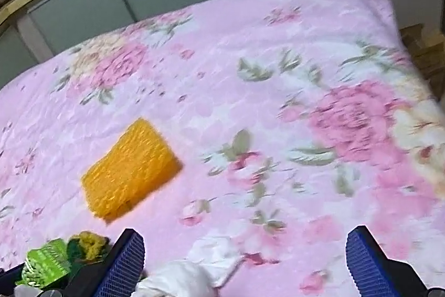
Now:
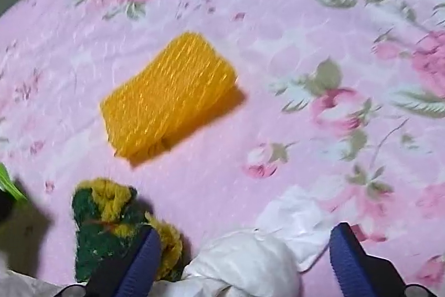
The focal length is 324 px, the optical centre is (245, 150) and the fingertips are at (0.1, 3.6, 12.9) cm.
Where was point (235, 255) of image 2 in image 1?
[166, 273]
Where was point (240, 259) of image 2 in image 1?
[169, 275]
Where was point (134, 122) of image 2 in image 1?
[104, 191]
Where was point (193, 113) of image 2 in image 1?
[143, 183]
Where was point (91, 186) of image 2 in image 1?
[78, 237]
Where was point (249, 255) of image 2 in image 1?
[175, 273]
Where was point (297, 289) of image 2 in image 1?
out of view
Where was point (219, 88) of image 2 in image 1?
[159, 164]
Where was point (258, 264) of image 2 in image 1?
[180, 278]
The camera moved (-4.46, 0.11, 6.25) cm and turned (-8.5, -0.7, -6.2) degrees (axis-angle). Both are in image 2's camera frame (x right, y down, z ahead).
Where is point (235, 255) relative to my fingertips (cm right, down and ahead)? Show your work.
In image 1: (166, 273)
Lens distortion: too large to triangulate
Estimated depth ≈ 11.4 cm
Right of the camera = (x - centre x) · depth / focal length = (235 - 245) · 11.4 / 324 = -0.4 cm
Down from the camera = (y - centre y) · depth / focal length = (255 - 150) · 11.4 / 324 = 3.7 cm
Offset = (right, down, depth) - fingertips = (-0.4, 3.7, 11.4) - (0.1, 3.6, 12.9) = (-0.5, 0.1, -1.5) cm
Between the fingers? yes
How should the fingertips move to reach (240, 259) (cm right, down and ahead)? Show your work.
In image 1: (169, 275)
Lens distortion: too large to triangulate
Estimated depth ≈ 11.2 cm
Right of the camera = (x - centre x) · depth / focal length = (240 - 245) · 11.2 / 324 = -0.2 cm
Down from the camera = (y - centre y) · depth / focal length = (259 - 150) · 11.2 / 324 = 3.8 cm
Offset = (right, down, depth) - fingertips = (-0.2, 3.8, 11.2) - (0.1, 3.6, 12.9) = (-0.3, 0.2, -1.7) cm
Between the fingers? yes
